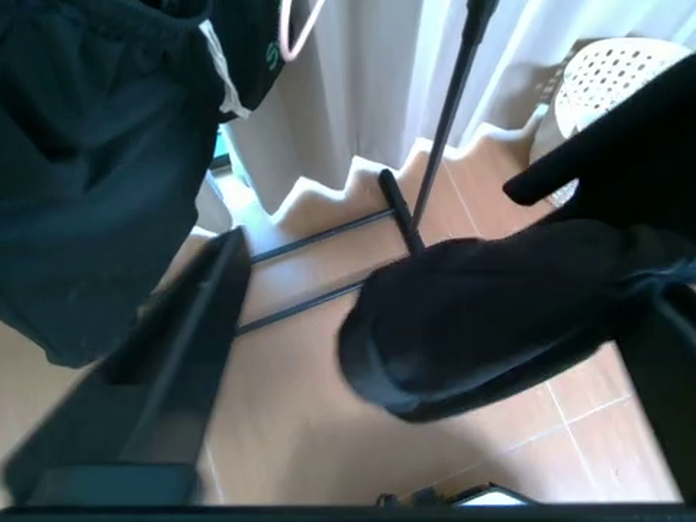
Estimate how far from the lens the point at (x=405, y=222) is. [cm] roughly 128.9 cm
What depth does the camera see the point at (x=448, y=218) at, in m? roughly 1.324 m
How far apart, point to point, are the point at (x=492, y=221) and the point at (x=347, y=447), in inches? roughly 28.1 in
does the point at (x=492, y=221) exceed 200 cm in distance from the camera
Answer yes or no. no
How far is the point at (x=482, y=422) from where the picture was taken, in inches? roughly 45.3 in
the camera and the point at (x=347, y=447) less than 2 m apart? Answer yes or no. yes
